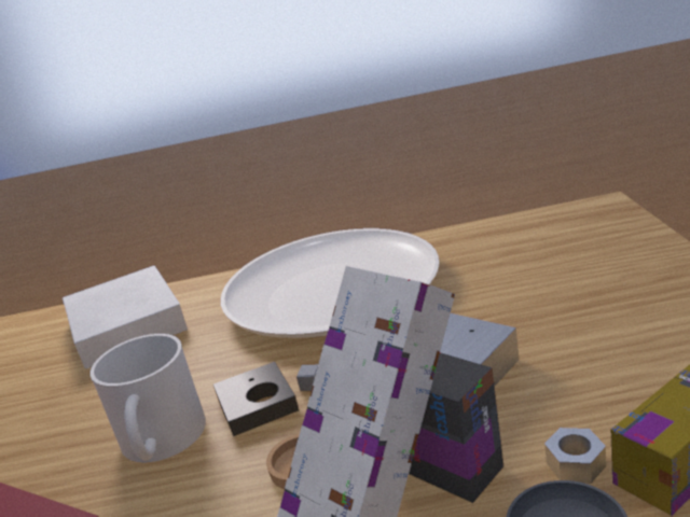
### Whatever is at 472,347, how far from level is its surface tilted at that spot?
0 degrees

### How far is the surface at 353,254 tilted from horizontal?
15 degrees

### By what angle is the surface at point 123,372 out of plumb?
0 degrees

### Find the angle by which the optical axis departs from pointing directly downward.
66 degrees

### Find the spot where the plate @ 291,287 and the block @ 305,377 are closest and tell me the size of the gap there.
5.1 cm

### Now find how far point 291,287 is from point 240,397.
26.3 cm

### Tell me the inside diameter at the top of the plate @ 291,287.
26.8 cm

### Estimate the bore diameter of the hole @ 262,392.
3.4 cm

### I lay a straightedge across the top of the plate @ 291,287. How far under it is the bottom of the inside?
2.5 cm

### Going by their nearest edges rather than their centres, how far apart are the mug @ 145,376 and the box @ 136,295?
14.9 cm

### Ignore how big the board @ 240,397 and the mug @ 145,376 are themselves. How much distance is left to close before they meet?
1.7 cm

